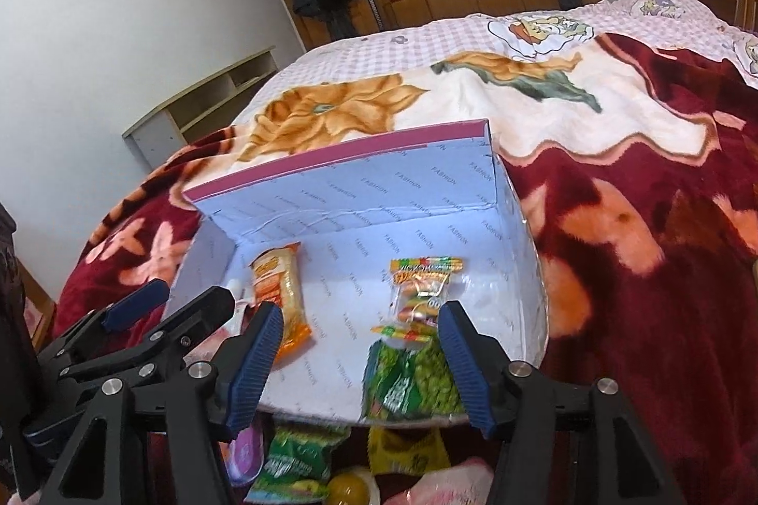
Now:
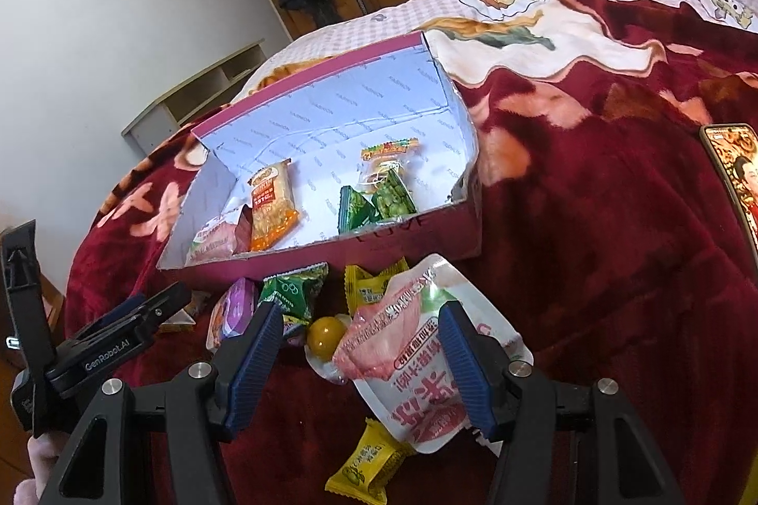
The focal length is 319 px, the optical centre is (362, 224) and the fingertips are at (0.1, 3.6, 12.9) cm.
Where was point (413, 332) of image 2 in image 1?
out of view
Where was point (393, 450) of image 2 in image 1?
out of view
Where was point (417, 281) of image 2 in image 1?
[458, 497]
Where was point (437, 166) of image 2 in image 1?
[482, 296]
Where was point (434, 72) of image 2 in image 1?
[490, 168]
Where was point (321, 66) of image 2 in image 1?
[346, 145]
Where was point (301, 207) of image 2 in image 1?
[313, 317]
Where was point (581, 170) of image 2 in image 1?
[648, 341]
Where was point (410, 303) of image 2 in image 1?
out of view
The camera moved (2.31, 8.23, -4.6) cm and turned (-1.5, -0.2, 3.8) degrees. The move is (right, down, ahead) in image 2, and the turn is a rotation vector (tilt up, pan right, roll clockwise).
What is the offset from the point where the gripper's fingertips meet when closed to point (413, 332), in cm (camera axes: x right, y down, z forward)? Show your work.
Match in image 1: out of view, so can't triangulate
Depth by eye ≈ 12.4 cm
Right of the camera ≈ 2.1 cm
Down from the camera ≈ 4.4 cm
Offset = (right, down, depth) - fingertips = (2.1, 4.4, 12.4) - (0.1, 3.6, 12.9) = (2.0, 0.8, -0.5) cm
If I closed now, would that point be between the fingertips? yes
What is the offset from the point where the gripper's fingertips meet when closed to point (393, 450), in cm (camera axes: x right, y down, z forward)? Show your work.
Match in image 1: out of view, so can't triangulate
Depth by eye ≈ 12.1 cm
Right of the camera ≈ 1.4 cm
Down from the camera ≈ 10.6 cm
Offset = (right, down, depth) - fingertips = (1.4, 10.6, 12.1) - (0.1, 3.6, 12.9) = (1.3, 7.0, -0.8) cm
If I closed now, would that point be between the fingertips? no
